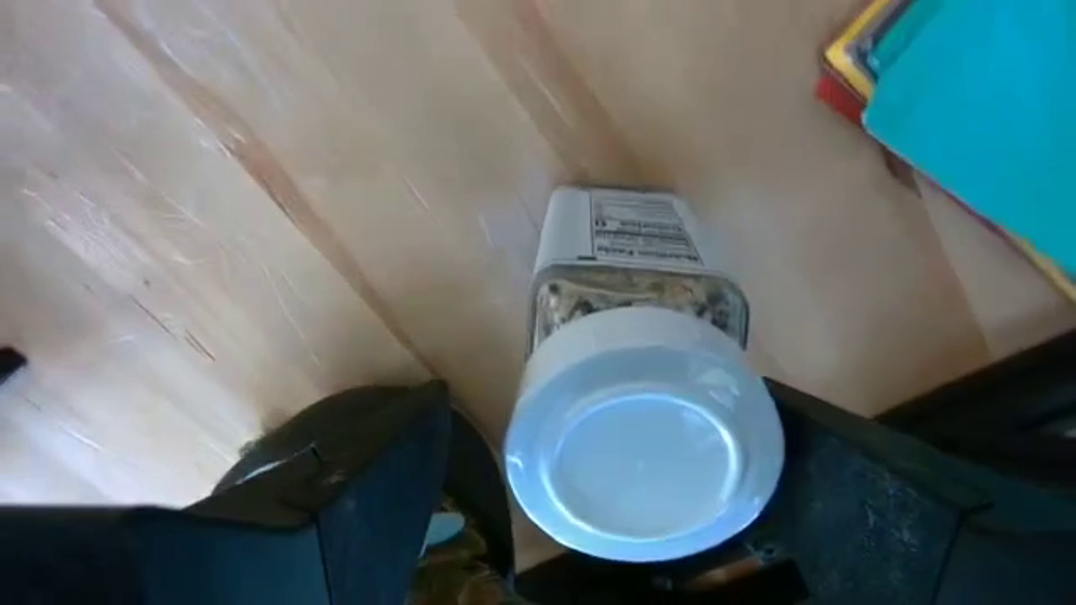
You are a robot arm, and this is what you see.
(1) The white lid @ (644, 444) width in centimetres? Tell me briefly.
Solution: The span of the white lid @ (644, 444) from edge to edge is 4.1 cm.
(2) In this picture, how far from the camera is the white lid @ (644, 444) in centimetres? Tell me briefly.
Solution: The white lid @ (644, 444) sits 8.0 cm from the camera.
